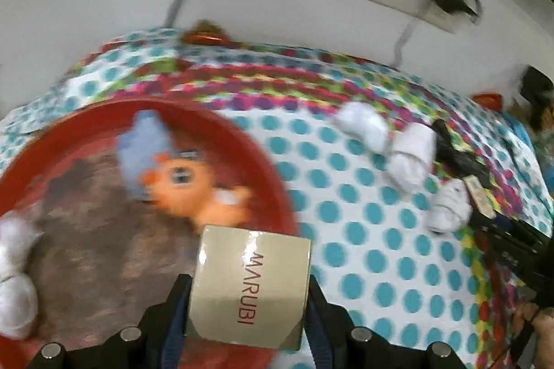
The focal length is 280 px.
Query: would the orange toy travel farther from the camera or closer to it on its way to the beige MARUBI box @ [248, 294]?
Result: Closer.
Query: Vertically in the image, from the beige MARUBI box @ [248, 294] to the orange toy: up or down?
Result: Up.
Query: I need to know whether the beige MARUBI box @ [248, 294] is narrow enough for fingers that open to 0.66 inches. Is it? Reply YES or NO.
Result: NO.
